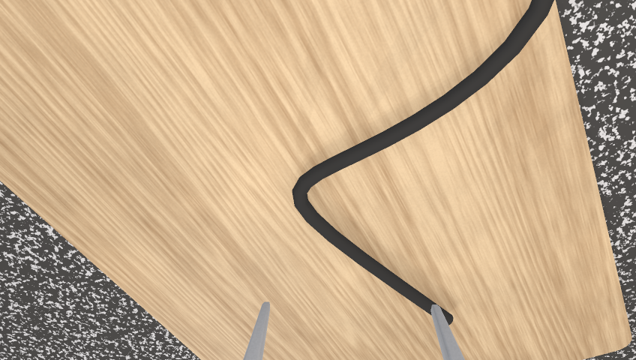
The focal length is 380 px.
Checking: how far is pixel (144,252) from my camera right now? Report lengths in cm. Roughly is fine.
18 cm
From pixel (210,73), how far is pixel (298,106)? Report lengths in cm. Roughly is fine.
3 cm
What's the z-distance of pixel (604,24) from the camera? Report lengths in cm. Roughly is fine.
13 cm
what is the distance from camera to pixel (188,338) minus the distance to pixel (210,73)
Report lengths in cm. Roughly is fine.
8 cm
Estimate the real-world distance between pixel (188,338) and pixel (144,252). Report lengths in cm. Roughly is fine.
6 cm
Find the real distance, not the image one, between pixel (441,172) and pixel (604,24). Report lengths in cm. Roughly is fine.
7 cm
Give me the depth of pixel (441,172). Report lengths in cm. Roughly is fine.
15 cm
